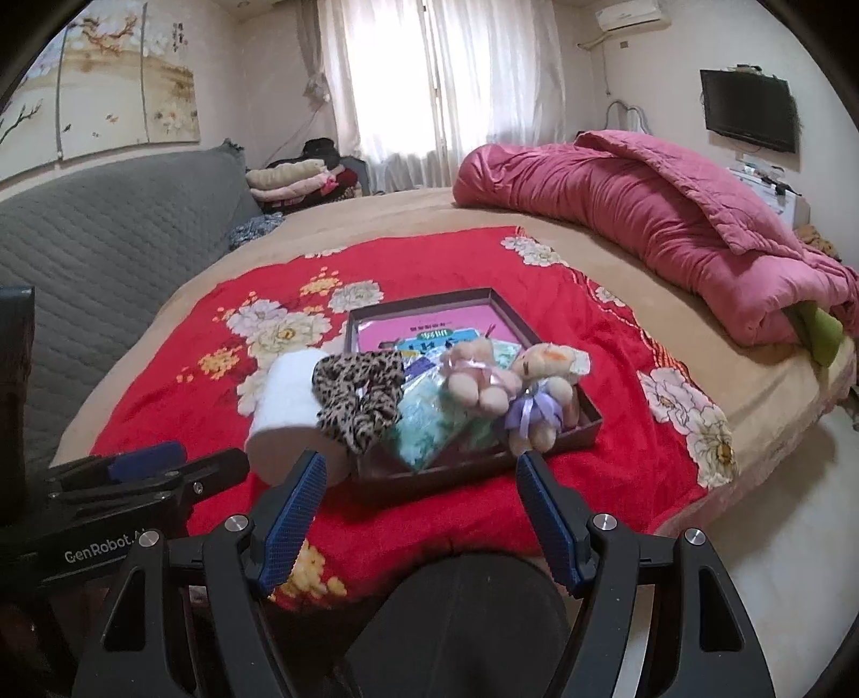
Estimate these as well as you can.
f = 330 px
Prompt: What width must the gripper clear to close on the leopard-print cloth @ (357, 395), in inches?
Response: Around 2.7 inches across.

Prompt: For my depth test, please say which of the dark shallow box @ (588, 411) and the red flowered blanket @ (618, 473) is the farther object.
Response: The dark shallow box, I'd say.

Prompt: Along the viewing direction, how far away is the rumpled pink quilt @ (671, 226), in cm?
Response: Its depth is about 48.6 centimetres.

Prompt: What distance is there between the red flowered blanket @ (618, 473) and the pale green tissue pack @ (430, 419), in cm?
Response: Approximately 17.3 centimetres.

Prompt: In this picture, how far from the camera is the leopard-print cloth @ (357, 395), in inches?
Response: About 10.5 inches from the camera.

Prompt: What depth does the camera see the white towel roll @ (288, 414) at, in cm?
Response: I'd say 25.3 centimetres.

